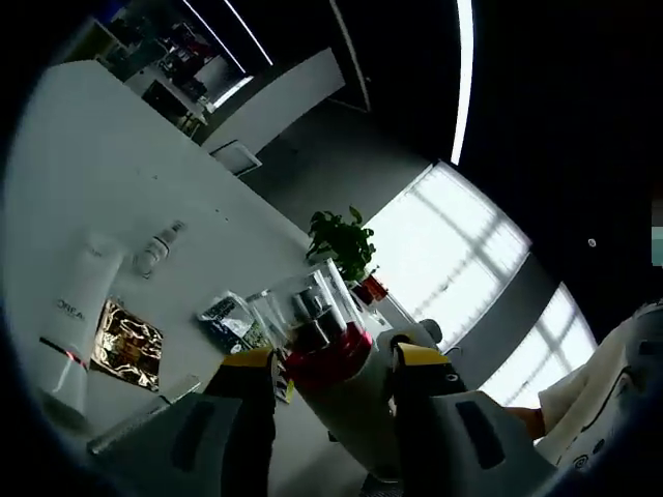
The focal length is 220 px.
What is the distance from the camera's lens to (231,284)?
12.97 inches

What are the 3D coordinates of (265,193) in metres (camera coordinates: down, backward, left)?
(-0.848, -3.188, 1.086)

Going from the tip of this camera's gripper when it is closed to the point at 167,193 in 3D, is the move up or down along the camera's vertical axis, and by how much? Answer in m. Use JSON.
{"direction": "up", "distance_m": 0.156}

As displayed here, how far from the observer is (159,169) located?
1.098 ft

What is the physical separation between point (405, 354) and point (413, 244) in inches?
100.39

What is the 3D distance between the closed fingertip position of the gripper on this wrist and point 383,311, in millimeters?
2376

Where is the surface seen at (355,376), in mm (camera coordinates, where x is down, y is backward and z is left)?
(57, -85, -9)

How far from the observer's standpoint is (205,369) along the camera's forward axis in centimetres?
16.3

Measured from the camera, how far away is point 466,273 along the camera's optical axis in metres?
2.193

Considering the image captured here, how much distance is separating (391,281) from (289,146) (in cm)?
264.7

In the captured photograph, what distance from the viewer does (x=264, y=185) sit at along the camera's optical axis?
10.581 feet

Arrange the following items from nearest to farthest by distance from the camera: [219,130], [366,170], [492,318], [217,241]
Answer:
[217,241], [492,318], [219,130], [366,170]

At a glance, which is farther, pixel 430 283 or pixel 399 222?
pixel 399 222

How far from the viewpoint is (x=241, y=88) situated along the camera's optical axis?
2.201 meters

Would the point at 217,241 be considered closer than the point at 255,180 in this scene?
Yes

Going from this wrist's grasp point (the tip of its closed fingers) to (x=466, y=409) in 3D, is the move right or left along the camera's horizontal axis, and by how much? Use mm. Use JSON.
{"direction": "right", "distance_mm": 43}

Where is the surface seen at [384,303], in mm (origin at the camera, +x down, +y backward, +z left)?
(624, -2365, -545)

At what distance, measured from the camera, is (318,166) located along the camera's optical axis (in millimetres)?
3068

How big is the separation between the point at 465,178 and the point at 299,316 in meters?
3.110

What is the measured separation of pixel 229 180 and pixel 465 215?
256.6cm

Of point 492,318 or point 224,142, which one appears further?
point 224,142

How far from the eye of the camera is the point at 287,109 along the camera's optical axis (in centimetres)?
244.4

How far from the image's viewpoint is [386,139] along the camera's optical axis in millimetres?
2939

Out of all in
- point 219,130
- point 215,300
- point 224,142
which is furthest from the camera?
point 224,142

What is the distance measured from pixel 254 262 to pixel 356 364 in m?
0.435

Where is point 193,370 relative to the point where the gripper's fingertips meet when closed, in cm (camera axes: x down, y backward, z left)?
(6.4, -2.5, 13.1)

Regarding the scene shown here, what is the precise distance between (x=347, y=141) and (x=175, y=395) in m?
3.473
